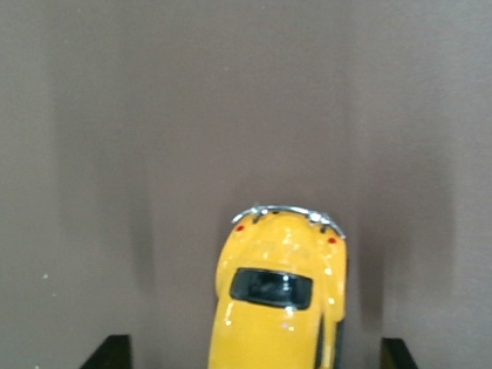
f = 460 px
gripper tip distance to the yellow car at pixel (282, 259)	4 cm
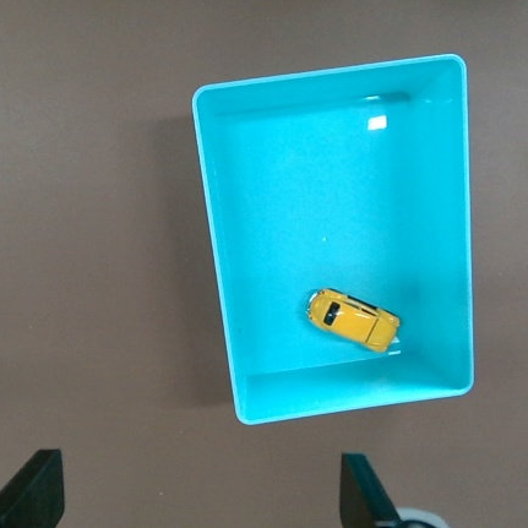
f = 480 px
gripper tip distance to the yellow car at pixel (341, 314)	38 cm
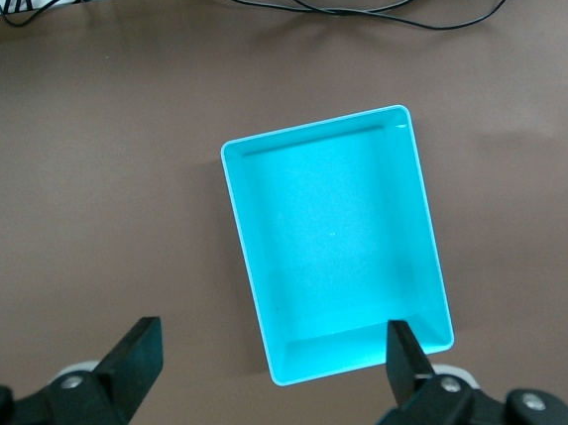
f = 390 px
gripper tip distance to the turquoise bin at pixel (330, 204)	42 cm
